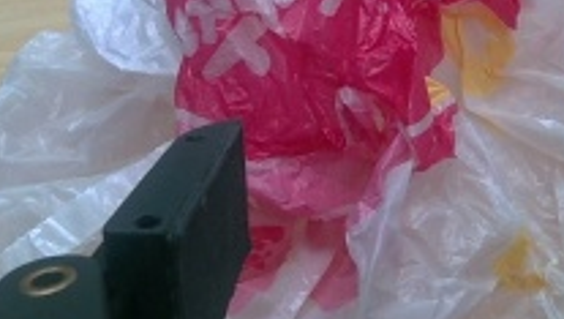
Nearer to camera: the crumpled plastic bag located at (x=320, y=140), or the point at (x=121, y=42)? the crumpled plastic bag located at (x=320, y=140)
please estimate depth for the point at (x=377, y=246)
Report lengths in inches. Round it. 5 inches
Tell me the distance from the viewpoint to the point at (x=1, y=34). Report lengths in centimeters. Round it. 28 centimeters
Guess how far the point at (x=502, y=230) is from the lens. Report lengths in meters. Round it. 0.14 meters
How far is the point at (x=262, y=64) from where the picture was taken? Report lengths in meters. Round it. 0.15 meters
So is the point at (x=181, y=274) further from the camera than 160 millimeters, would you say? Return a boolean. false
